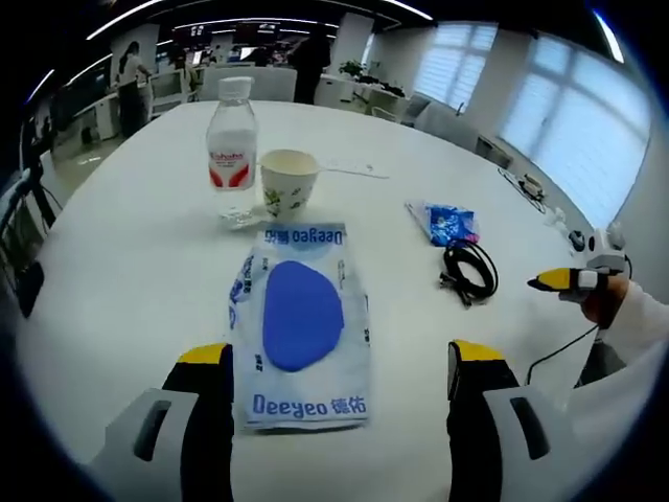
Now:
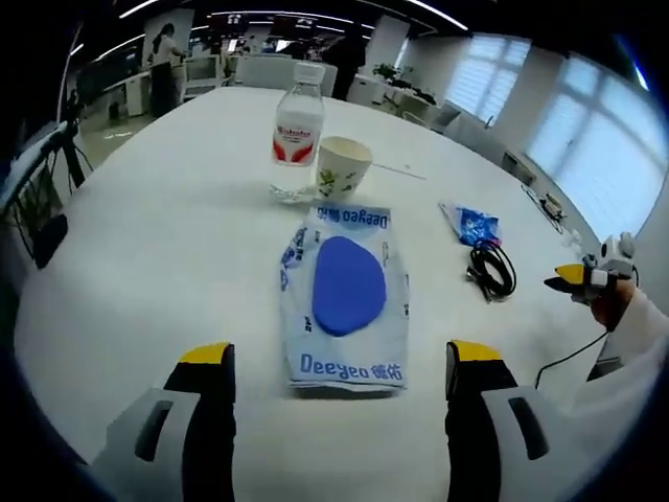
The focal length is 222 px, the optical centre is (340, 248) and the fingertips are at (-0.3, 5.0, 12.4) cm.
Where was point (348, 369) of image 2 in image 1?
[304, 407]
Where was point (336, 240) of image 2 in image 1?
[285, 265]
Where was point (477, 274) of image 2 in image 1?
[451, 280]
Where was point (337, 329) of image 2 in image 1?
[290, 365]
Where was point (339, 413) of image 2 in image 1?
[298, 452]
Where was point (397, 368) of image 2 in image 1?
[361, 400]
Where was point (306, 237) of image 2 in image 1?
[254, 266]
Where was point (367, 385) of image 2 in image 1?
[326, 422]
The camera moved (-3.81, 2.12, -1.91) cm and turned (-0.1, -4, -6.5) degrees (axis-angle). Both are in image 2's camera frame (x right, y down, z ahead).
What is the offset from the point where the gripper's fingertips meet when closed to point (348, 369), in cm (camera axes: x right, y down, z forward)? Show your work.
In image 1: (304, 407)
Lens distortion: too large to triangulate
Estimated depth ≈ 15.7 cm
Right of the camera ≈ 0.6 cm
Down from the camera ≈ 9.6 cm
From the fingertips = (right, down, depth) − fingertips = (0.6, 9.6, 15.7) − (-0.3, 5.0, 12.4) = (0.9, 4.6, 3.3) cm
Between the fingers? no
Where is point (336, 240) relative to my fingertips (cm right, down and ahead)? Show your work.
In image 1: (285, 265)
Lens distortion: small
With the camera's turn undone = (285, 265) rotated by (0.1, 4, 6.5) degrees = (300, 259)
Disparity in x = 300 − 336 = -36 px
Pixels from centre = 300 − 340 = -40 px
Depth = (focal length × move right − pixels from centre × move ahead) / disparity = (222 × (-3.81) − (-40) × (-1.91)) / (-36) = (-845.82 − 76.4) / (-36) = -922.22 / (-36) = 25.6 cm
Right of the camera ≈ -0.6 cm
Down from the camera ≈ -1.0 cm
From the fingertips = (right, down, depth) − fingertips = (-0.6, -1.0, 25.6) − (-0.3, 5.0, 12.4) = (-0.3, -6.0, 13.2) cm
Between the fingers? no
